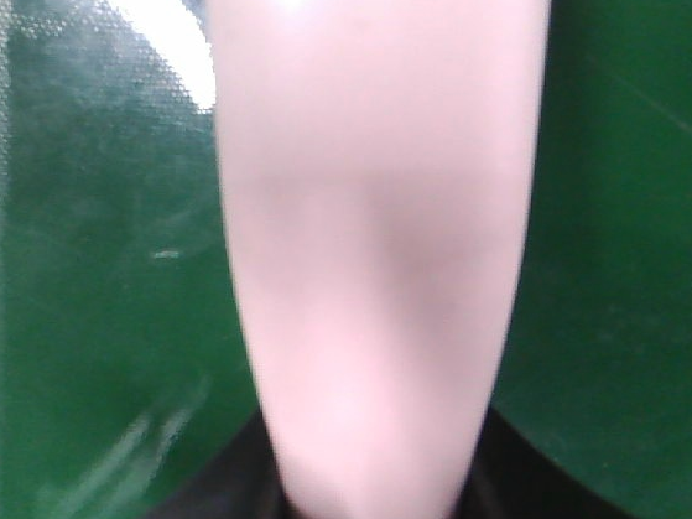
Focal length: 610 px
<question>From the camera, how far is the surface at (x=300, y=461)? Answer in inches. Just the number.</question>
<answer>3.4</answer>
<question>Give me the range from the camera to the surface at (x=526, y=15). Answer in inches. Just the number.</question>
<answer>3.1</answer>
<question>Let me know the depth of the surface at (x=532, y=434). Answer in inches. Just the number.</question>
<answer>5.8</answer>
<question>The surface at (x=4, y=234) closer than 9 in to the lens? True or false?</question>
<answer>True</answer>
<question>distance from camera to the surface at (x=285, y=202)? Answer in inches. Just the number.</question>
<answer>3.0</answer>
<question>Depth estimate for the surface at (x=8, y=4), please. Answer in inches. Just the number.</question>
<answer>4.9</answer>
